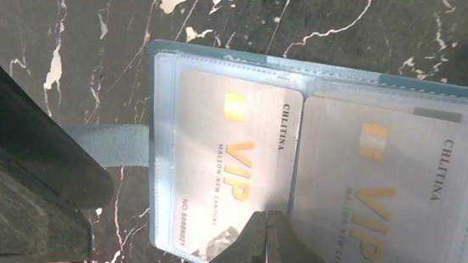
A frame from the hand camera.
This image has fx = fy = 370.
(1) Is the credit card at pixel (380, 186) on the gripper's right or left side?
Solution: right
